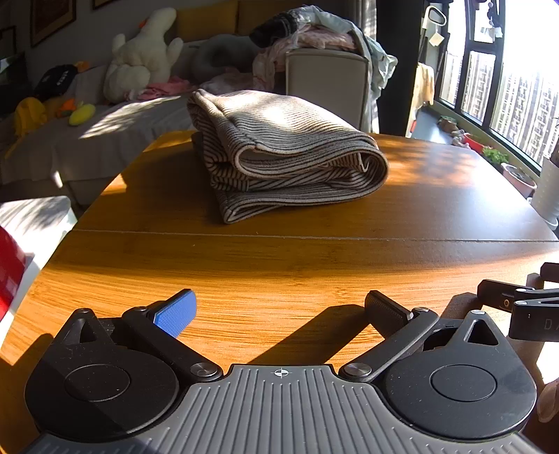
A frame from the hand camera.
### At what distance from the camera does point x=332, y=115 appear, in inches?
around 10.5 in

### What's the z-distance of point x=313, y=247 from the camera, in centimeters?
around 19.2 cm

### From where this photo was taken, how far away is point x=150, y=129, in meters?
around 0.772 m

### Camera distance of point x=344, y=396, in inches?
around 1.9 in

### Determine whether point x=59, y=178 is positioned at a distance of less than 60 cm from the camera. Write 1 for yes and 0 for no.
0

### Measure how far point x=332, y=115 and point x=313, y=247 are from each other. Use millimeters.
around 162 mm

